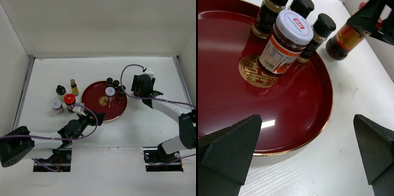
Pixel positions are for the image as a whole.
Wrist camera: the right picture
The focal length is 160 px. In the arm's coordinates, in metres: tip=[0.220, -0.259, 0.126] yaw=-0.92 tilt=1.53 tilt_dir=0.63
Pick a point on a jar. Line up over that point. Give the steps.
Jar: pixel (343, 40)
Where the gripper would land: (264, 150)
Gap right in the picture ≈ 0.114 m
Gap up in the picture ≈ 0.260 m
Picture right, in the arm's axes = (cos(yaw), sin(yaw)) = (cos(-0.92), sin(-0.92)) = (0.606, -0.796)
Picture up, in the arm's axes = (-sin(yaw), cos(yaw)) = (0.796, 0.606)
Move = gap right × picture right + gap up × picture up = 0.114 × (0.606, -0.796) + 0.260 × (0.796, 0.606) = (0.276, 0.067) m
Target = tip + move = (0.220, -0.259) + (0.276, 0.067) = (0.496, -0.192) m
Length of the move = √(0.276² + 0.067²) = 0.284 m
Lined up to begin with (within 0.02 m)? 0.284 ≥ 0.02, so no
